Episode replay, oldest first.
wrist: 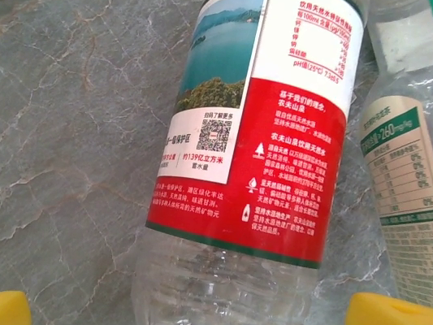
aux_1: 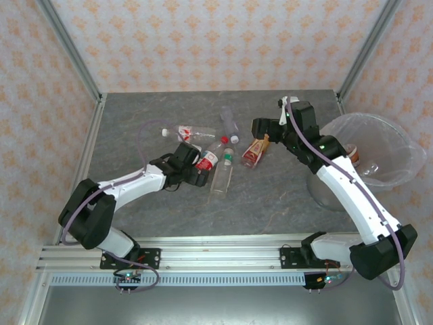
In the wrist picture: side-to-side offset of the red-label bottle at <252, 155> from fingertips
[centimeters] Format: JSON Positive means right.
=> {"right_cm": 2}
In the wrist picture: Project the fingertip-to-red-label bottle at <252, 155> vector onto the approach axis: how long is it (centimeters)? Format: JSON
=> {"answer_cm": 2}
